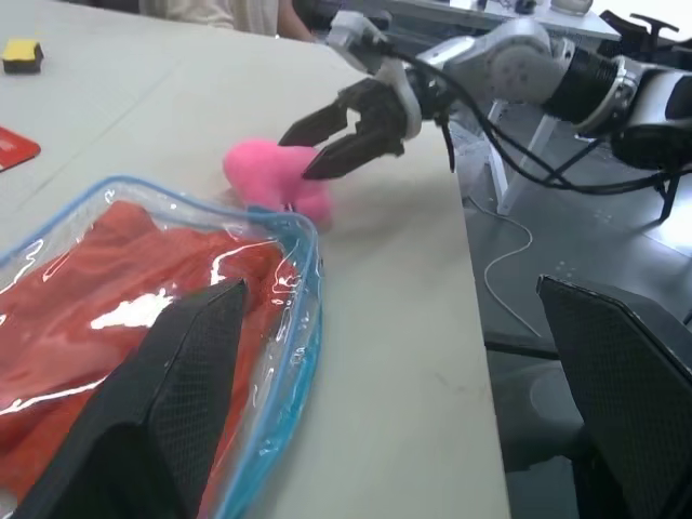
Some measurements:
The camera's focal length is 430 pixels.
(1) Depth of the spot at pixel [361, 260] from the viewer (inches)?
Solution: Around 13.6 in.
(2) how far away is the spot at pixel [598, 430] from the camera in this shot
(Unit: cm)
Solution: Approximately 7.7 cm.
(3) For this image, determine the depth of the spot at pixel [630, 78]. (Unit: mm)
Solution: The depth is 341 mm.
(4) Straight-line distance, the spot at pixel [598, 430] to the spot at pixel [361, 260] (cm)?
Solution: approx 27.4 cm
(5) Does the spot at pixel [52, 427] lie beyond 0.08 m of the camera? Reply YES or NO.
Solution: YES
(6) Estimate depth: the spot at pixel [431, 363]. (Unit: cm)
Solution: I'd estimate 29.0 cm.
